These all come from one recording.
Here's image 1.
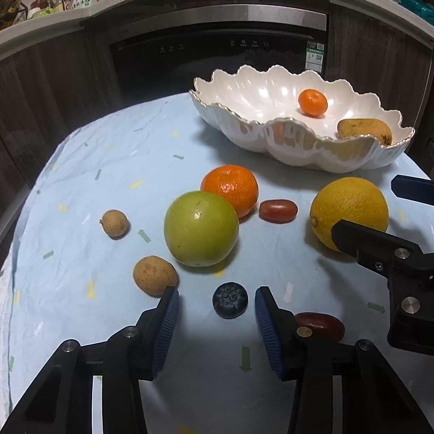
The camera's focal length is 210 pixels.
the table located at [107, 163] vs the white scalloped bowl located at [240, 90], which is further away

the white scalloped bowl

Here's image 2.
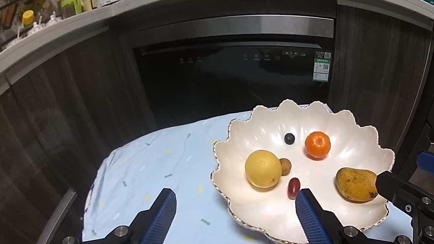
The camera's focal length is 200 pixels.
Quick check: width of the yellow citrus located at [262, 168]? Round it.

5 centimeters

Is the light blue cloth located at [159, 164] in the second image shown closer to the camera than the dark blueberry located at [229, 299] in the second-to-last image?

no

